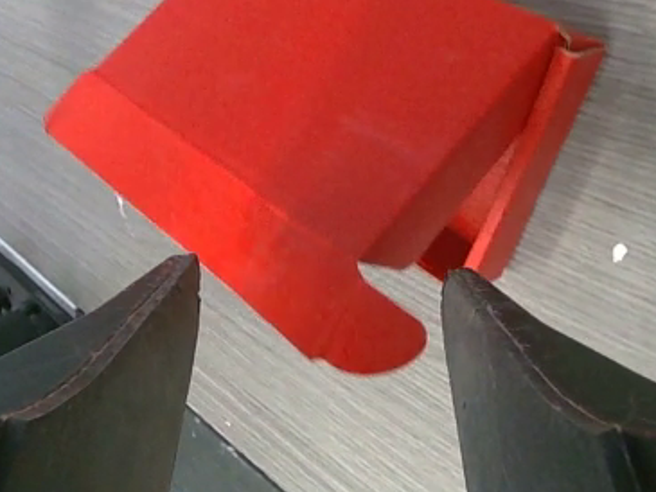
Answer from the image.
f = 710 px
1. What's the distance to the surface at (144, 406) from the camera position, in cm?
10.9
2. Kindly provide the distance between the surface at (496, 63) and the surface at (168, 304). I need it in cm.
10.6
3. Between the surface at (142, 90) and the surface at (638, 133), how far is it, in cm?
14.2
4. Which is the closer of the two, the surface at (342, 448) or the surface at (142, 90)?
surface at (142, 90)
